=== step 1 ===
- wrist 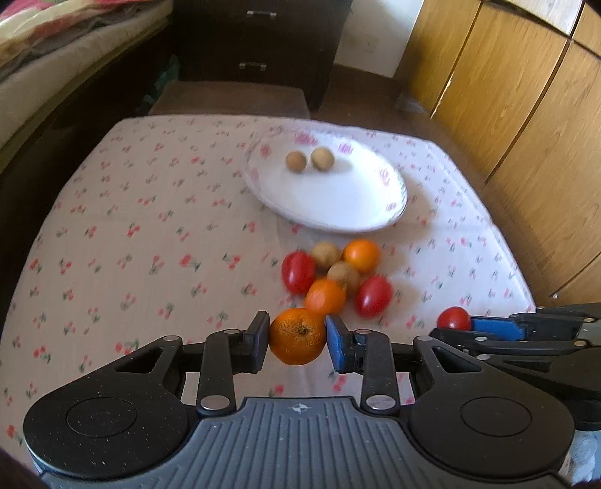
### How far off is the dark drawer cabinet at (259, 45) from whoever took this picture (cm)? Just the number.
74.4

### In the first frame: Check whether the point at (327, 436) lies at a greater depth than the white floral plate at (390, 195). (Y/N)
N

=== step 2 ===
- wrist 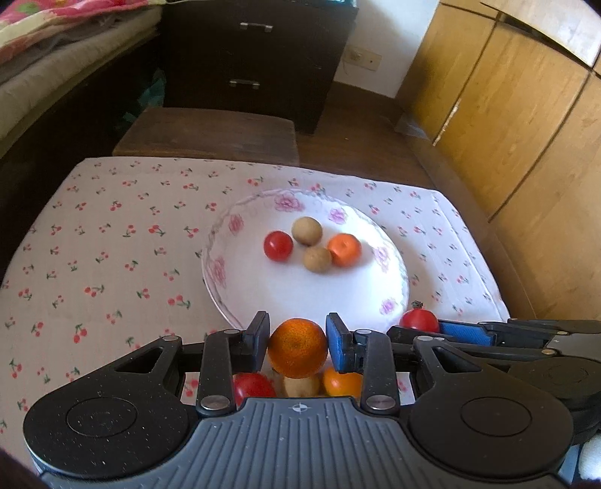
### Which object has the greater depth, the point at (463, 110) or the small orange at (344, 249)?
point at (463, 110)

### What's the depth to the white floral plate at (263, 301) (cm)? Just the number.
23.6

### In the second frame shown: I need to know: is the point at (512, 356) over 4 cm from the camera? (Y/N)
Y

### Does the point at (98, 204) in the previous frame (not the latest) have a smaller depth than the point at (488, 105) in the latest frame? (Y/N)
Y

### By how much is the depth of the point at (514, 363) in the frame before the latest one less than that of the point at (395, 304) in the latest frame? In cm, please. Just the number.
14.0

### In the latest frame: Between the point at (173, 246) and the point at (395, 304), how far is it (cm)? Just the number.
21.5

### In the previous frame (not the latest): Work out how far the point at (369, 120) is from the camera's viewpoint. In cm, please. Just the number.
107.2

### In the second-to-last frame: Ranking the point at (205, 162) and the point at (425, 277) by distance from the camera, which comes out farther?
point at (205, 162)

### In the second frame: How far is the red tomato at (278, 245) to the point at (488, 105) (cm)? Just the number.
89.8

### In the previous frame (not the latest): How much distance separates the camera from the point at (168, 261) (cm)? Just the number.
22.5

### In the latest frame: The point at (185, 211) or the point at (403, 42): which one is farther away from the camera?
point at (403, 42)

